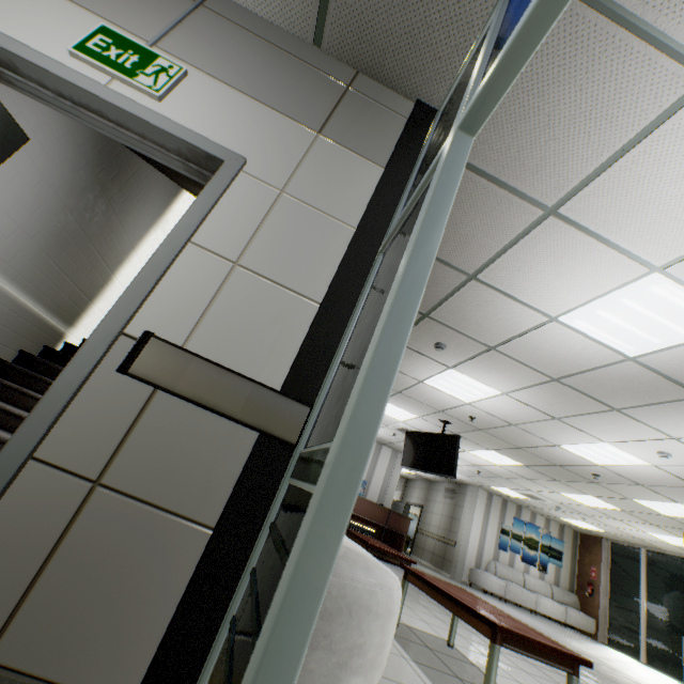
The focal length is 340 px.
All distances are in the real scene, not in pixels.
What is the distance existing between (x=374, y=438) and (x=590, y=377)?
4.72m

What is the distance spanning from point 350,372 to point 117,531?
3.11 ft

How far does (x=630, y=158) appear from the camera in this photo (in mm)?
2123

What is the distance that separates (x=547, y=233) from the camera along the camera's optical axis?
9.09 feet

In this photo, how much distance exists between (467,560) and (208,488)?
14.2 meters

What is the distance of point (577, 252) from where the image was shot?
9.27ft

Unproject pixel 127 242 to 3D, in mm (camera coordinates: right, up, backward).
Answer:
(-3133, 1461, -5000)

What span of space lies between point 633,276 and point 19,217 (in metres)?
5.53

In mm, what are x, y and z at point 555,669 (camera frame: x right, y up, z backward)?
(2818, -4329, -4520)

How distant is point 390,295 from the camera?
2.85ft

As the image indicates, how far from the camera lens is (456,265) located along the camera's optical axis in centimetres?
345

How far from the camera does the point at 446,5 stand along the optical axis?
1826mm

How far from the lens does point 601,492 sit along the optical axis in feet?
26.8

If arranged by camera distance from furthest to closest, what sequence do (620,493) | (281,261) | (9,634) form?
(620,493) > (281,261) > (9,634)

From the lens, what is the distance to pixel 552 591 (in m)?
12.5

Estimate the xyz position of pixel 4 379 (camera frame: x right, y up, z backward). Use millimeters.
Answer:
(-3439, -387, -3488)

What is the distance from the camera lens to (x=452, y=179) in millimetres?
1012

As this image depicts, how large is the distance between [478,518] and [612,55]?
14346 millimetres

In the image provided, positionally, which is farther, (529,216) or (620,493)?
(620,493)

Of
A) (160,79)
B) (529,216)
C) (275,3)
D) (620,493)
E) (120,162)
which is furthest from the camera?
(620,493)

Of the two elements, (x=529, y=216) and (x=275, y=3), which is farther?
(x=529, y=216)

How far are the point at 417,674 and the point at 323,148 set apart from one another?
3.60 metres

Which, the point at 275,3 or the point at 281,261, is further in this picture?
the point at 275,3
